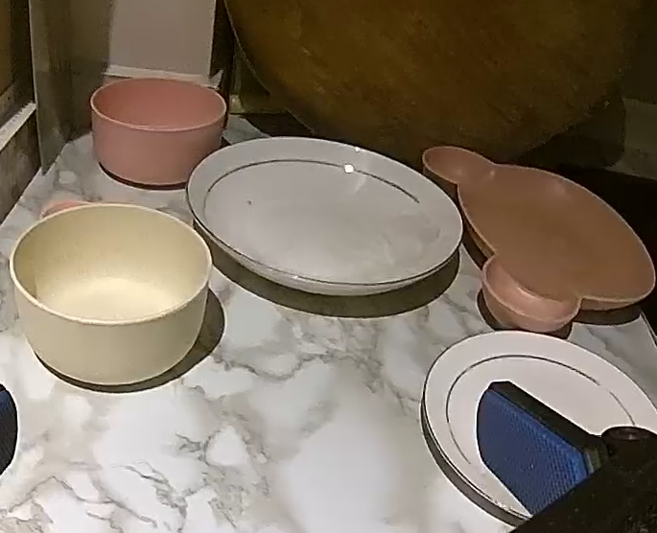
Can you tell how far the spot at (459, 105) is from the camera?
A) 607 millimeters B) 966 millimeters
A
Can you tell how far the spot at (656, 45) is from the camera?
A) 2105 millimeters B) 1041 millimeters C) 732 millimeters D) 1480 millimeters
C
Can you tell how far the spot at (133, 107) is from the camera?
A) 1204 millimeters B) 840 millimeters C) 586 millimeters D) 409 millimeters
C
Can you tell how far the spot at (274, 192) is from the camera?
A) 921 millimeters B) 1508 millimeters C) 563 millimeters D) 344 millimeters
C
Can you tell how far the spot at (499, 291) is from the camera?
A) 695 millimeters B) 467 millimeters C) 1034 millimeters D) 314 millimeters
B
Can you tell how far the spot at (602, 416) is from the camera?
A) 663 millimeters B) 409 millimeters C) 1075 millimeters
B
